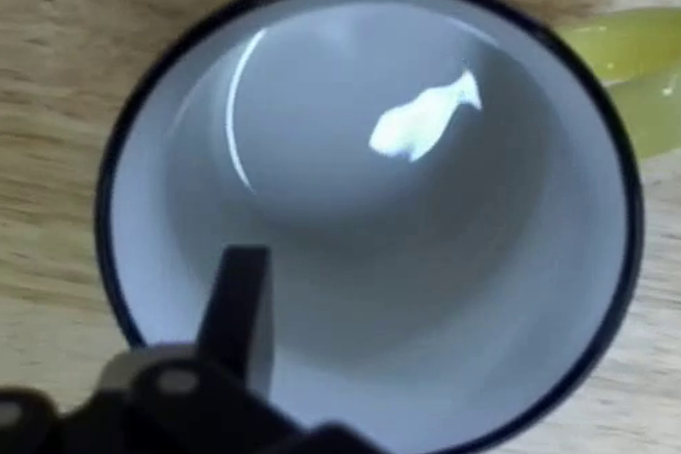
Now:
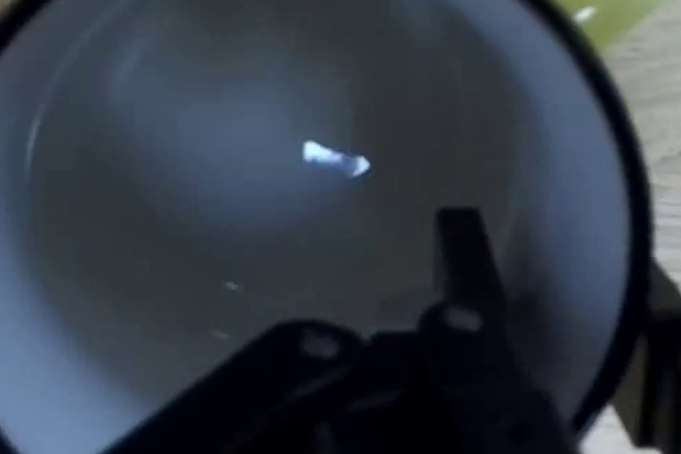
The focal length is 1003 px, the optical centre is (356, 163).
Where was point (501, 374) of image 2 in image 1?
on the gripper
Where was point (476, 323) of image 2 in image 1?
on the gripper
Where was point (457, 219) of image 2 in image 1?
moved
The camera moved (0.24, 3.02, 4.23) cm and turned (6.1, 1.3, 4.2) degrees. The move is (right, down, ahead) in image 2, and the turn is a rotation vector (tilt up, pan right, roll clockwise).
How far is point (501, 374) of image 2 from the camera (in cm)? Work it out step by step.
In image 1: it moves with the camera, so can't triangulate
Depth ~ 11.5 cm
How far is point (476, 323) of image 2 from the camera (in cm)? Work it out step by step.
In image 1: it moves with the camera, so can't triangulate
Depth ~ 12.7 cm
